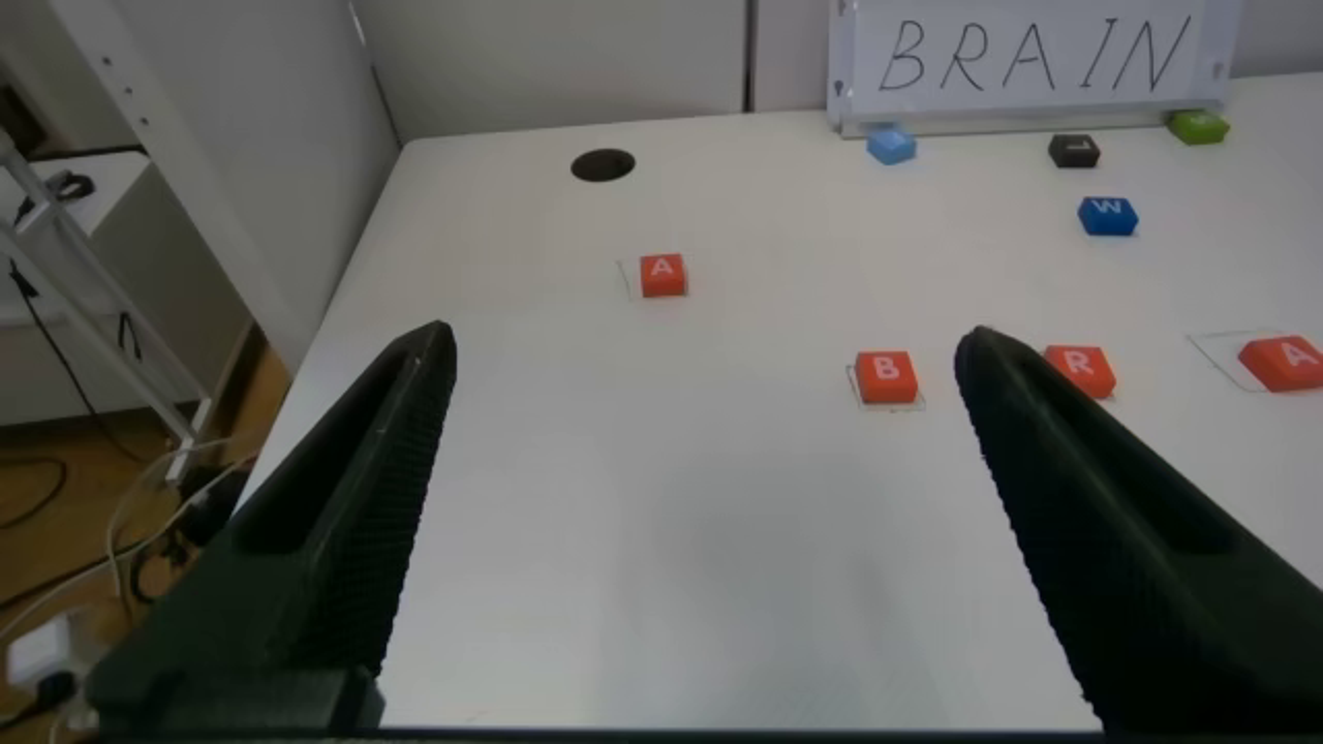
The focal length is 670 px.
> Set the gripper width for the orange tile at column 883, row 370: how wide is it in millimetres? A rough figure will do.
About 34 mm, judging by the image.
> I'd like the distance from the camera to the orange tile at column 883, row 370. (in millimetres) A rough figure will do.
392 mm.
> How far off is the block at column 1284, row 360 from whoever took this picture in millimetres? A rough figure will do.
Depth: 379 mm.
